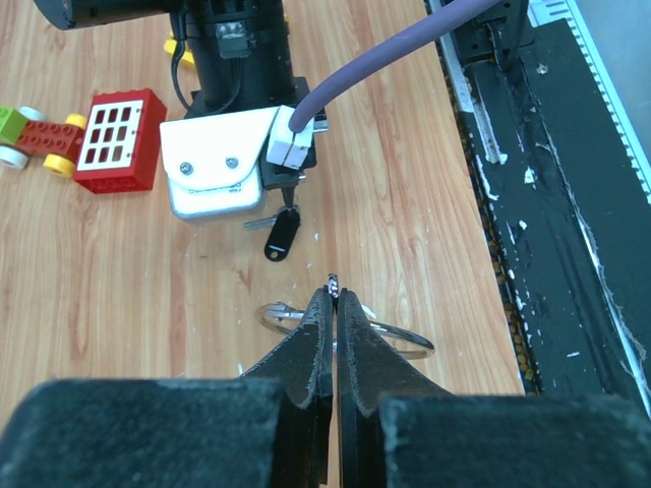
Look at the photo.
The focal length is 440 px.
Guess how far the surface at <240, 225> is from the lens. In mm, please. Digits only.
399

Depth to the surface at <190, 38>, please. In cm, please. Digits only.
24.0

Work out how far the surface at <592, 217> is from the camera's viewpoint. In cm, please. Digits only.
33.5

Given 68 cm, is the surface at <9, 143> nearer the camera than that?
Yes

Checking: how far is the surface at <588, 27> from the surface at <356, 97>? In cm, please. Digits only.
22.2

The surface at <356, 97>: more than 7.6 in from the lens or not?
Yes

